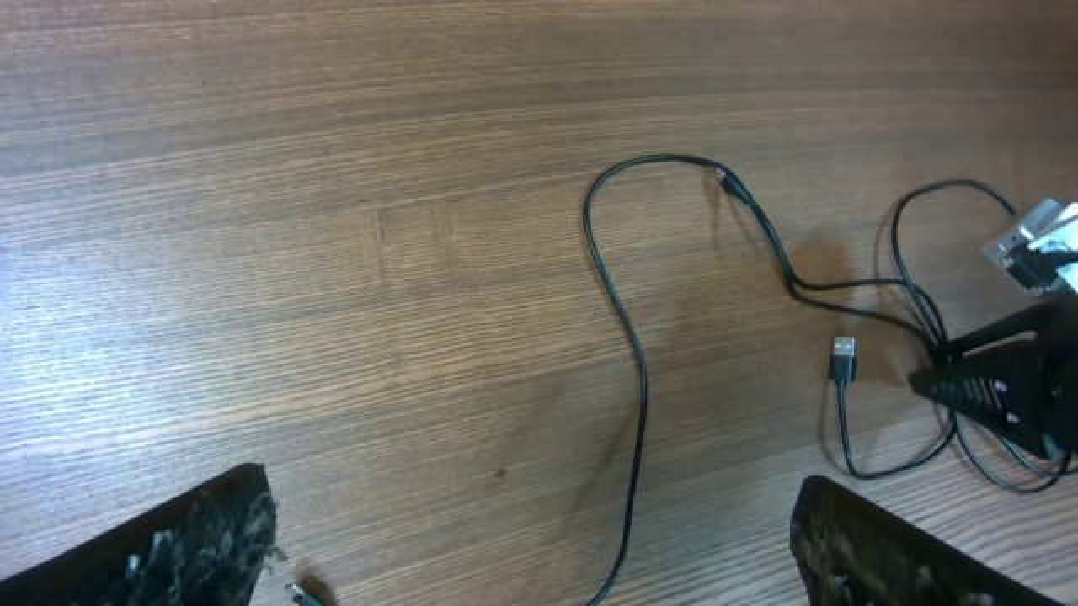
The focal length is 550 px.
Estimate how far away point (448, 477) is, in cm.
28.6
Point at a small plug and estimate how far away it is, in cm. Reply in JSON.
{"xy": [844, 354], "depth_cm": 35.8}
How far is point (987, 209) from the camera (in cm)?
41.0
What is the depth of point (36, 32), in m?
0.26
